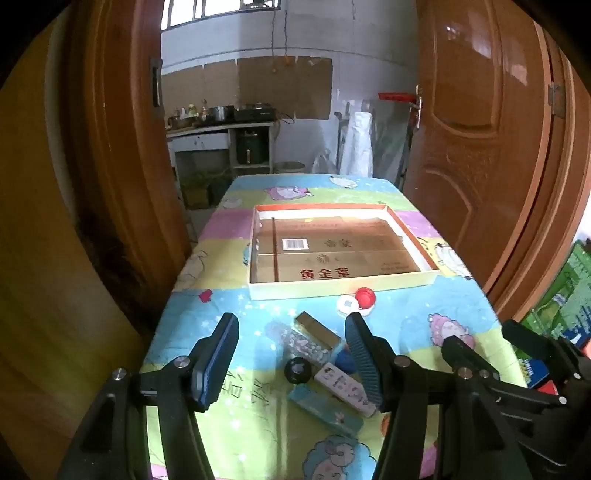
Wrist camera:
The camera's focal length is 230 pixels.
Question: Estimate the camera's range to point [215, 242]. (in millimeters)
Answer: 411 mm

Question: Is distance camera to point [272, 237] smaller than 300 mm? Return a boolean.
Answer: false

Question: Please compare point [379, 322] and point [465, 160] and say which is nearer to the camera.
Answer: point [379, 322]

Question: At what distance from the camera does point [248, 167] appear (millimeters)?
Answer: 1748 mm

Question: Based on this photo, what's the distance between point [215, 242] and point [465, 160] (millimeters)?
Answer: 861 mm

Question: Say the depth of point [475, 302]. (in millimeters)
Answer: 294 mm

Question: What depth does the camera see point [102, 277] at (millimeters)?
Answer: 195 mm

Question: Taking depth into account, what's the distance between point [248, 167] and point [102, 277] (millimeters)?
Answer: 1742 mm

